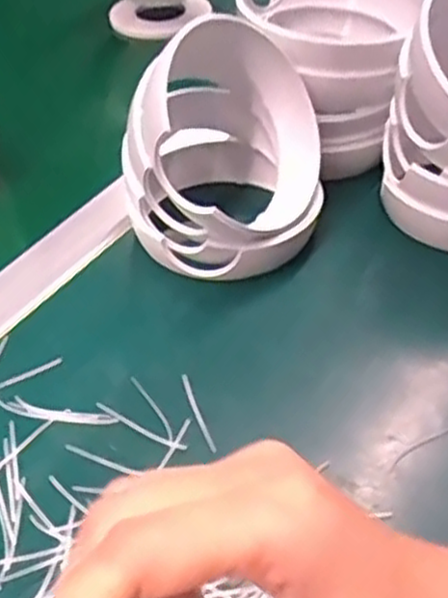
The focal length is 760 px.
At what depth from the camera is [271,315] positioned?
1.401 feet

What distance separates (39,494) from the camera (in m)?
0.334

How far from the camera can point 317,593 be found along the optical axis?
0.511ft

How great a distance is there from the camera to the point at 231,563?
5.98 inches

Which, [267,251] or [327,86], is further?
[327,86]

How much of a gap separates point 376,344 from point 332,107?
0.164 meters

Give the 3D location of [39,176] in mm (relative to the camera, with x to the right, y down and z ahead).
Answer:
(-150, -97, 624)

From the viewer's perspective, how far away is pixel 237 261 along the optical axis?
1.438ft

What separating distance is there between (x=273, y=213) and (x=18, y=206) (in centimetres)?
24.0

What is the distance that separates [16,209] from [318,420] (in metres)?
0.335

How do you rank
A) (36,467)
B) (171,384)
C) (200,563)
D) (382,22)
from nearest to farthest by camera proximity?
1. (200,563)
2. (36,467)
3. (171,384)
4. (382,22)

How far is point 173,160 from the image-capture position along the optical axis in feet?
1.716

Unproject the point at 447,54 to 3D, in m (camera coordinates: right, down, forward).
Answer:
(0.136, -0.147, 0.500)

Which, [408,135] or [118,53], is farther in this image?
[118,53]

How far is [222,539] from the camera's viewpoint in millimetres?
153

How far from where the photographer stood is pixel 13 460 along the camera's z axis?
0.349 meters

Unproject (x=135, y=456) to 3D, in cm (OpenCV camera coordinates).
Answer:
(-4.2, 7.5, 35.3)

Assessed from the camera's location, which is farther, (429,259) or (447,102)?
(429,259)

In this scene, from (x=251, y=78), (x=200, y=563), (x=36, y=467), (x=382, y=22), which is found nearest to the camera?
(x=200, y=563)

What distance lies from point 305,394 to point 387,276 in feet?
0.356

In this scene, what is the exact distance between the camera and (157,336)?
0.413 m

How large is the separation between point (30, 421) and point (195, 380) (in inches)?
3.39

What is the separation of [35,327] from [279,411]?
0.472ft
